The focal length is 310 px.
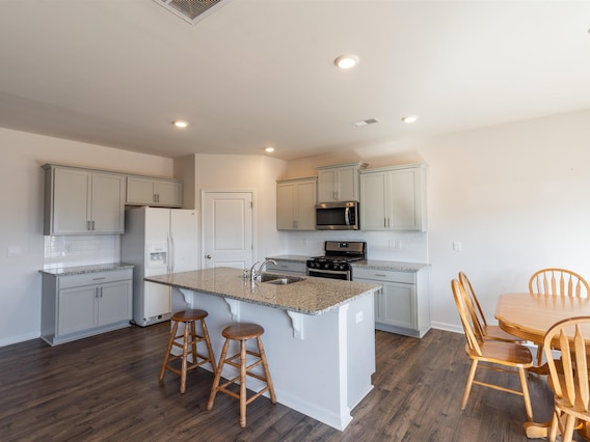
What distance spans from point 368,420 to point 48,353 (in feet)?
11.4

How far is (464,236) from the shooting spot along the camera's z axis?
4.05m

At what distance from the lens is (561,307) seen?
244cm

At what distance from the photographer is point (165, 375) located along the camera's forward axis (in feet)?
9.44

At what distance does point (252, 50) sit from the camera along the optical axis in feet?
6.98

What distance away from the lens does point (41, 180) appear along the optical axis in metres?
3.93

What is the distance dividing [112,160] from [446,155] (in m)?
4.75

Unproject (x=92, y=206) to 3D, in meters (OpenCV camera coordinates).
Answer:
(-2.73, -0.19, 4.11)

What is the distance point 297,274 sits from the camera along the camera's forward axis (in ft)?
15.8

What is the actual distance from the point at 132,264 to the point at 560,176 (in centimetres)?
542

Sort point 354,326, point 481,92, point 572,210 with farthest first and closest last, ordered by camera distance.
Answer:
point 572,210, point 481,92, point 354,326

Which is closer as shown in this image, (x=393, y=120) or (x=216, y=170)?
(x=393, y=120)

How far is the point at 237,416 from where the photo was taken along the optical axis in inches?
88.6

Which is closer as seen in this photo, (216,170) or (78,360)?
(78,360)

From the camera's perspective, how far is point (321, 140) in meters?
4.40

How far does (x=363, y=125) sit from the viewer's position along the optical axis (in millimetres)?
3746

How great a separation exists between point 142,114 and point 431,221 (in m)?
3.78

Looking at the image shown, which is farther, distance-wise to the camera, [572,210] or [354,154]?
[354,154]

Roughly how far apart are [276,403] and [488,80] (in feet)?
10.3

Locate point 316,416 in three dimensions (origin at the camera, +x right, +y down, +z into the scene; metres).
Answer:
(0.15, 1.40, 2.24)

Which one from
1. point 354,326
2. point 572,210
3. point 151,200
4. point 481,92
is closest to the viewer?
point 354,326

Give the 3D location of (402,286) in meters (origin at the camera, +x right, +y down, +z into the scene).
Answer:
(1.32, 0.82, 3.91)

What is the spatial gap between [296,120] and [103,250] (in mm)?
3366
